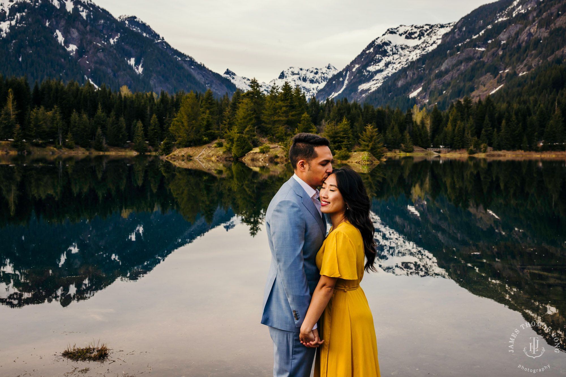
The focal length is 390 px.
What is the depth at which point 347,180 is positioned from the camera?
355cm

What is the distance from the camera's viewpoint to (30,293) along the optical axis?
8203mm

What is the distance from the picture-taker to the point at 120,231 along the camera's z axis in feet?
46.6

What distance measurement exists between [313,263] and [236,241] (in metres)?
10.1

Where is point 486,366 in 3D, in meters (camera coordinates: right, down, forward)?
(2.92, 2.56, 5.64)

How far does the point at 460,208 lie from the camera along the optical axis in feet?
63.5

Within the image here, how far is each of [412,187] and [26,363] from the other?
2593 cm

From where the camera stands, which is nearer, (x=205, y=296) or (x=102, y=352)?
(x=102, y=352)

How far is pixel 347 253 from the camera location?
132 inches

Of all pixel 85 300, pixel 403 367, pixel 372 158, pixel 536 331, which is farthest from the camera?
pixel 372 158

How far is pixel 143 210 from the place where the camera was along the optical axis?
59.9ft

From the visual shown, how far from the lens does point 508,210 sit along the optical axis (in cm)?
1862

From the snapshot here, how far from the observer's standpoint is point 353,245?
3.41 m

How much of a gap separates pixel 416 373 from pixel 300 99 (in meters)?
70.0

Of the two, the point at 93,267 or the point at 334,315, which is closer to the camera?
the point at 334,315

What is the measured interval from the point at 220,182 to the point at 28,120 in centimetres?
6447

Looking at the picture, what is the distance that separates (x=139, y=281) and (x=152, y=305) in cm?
168

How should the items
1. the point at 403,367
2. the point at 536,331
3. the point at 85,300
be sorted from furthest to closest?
1. the point at 85,300
2. the point at 536,331
3. the point at 403,367

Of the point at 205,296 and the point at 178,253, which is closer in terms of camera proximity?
the point at 205,296

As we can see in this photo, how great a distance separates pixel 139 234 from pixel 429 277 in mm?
9639

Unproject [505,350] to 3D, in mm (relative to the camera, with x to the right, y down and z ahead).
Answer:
(3475, 2533, 6141)

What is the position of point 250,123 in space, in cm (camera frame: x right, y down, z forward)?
(-564, -1140, 6894)

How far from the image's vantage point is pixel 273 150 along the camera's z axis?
217 ft
